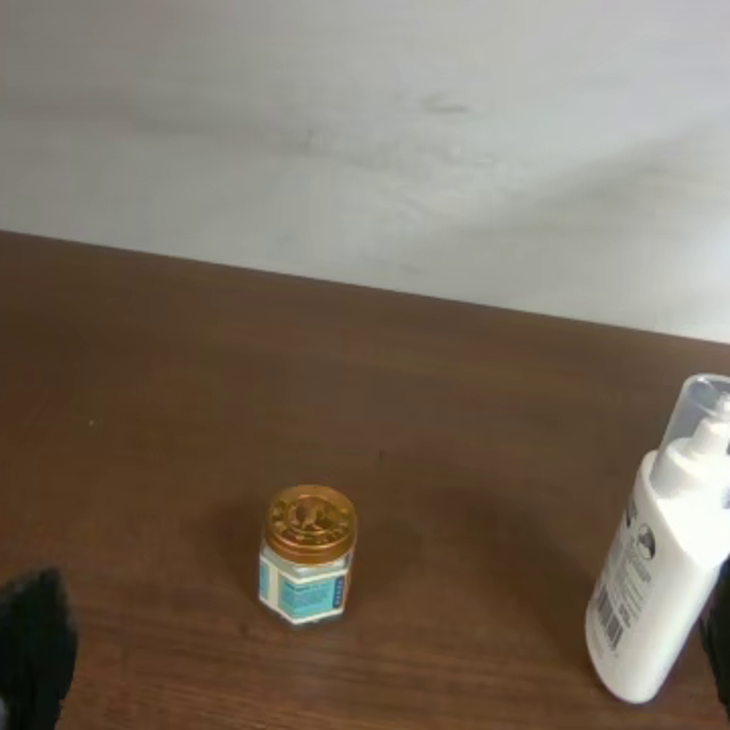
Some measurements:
Prompt: Which is horizontally closer to the image's right edge, the jar or the bottle seen at (672,546)?
Response: the bottle

Prompt: In a right-to-left scan of the image, is the bottle seen at (672,546) met before or after the midpoint?
Response: before

